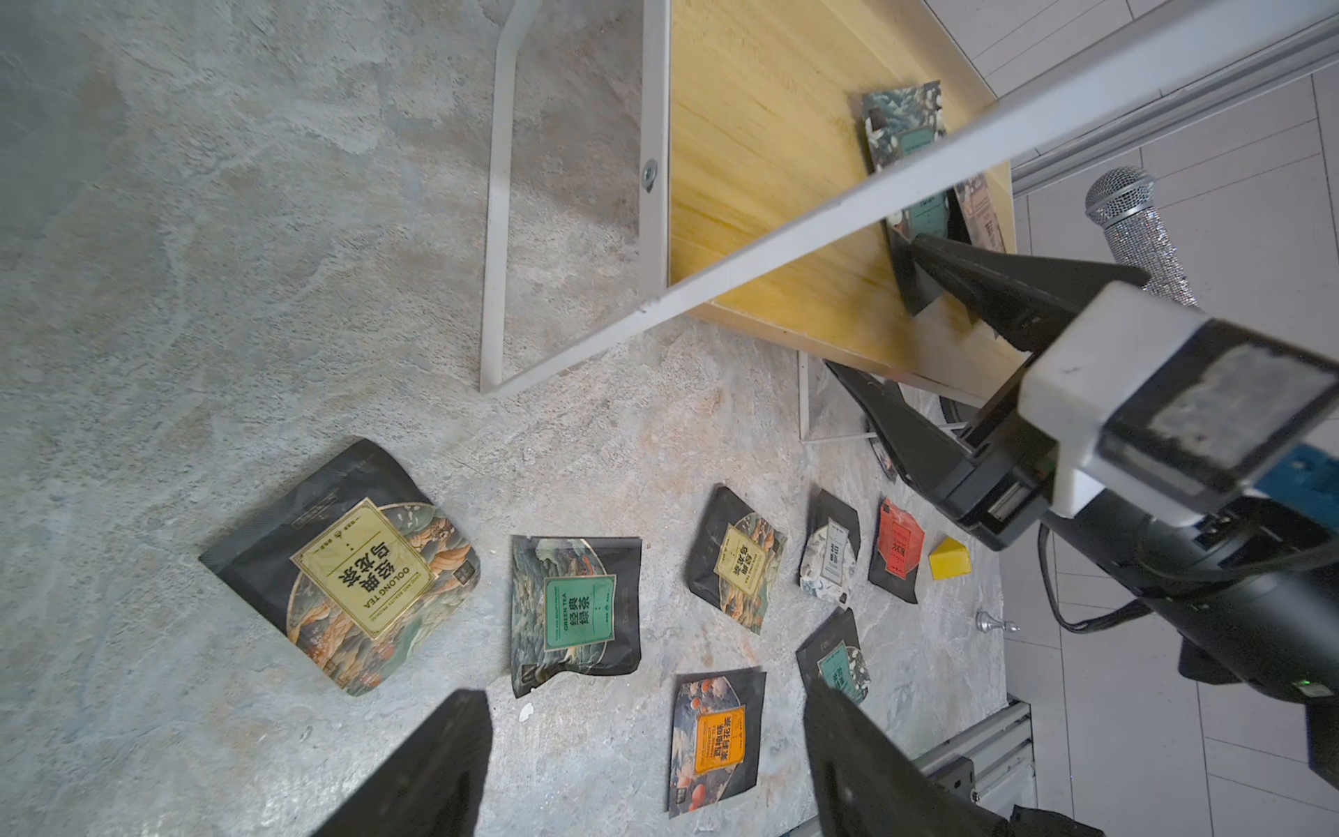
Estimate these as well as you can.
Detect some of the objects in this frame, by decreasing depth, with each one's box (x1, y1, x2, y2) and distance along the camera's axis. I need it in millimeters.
1. yellow block: [929, 538, 971, 580]; 524 mm
2. black tea packet: [868, 497, 924, 604]; 474 mm
3. black tea packet: [796, 608, 870, 704]; 408 mm
4. black tea packet: [799, 490, 861, 606]; 404 mm
5. black tea packet: [685, 485, 787, 634]; 346 mm
6. black tea packet: [667, 669, 766, 818]; 327 mm
7. black tea packet: [510, 536, 642, 698]; 273 mm
8. black tea packet: [200, 439, 480, 695]; 213 mm
9. wooden shelf: [669, 0, 1022, 402]; 159 mm

